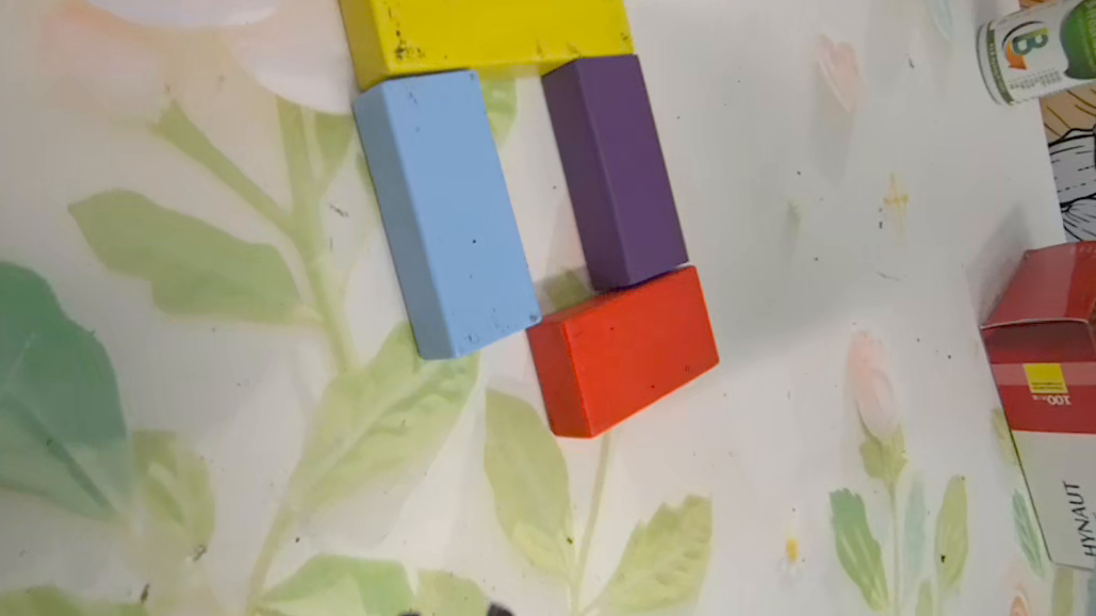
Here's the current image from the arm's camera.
From one end to the other, the purple block near 601,109 is roughly 61 millimetres.
To fit around the light blue block near 423,123, the fingers should spread 31 millimetres.
The distance separating the yellow block near 501,12 and the light blue block near 423,123 is roughly 41 millimetres.
The vector from the red block near 628,344 to the purple block near 601,109 has a length of 62 millimetres.
